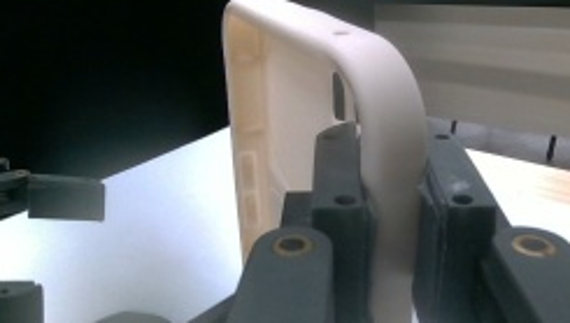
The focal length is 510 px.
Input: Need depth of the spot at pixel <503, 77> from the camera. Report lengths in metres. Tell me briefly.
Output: The spot at pixel <503, 77> sits 1.52 metres from the camera.
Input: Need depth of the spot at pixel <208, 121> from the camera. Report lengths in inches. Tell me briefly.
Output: Relative to the camera, the spot at pixel <208, 121> sits at a depth of 66 inches.
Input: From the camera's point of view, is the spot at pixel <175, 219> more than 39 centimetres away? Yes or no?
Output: Yes.
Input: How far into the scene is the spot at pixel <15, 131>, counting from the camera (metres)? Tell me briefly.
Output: The camera sees the spot at pixel <15, 131> at a depth of 1.29 metres.
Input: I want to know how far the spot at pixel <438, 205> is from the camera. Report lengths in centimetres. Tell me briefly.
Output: The spot at pixel <438, 205> appears at a camera distance of 8 centimetres.
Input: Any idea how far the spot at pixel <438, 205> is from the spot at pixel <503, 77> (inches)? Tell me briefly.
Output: From the spot at pixel <438, 205> to the spot at pixel <503, 77> it is 63 inches.
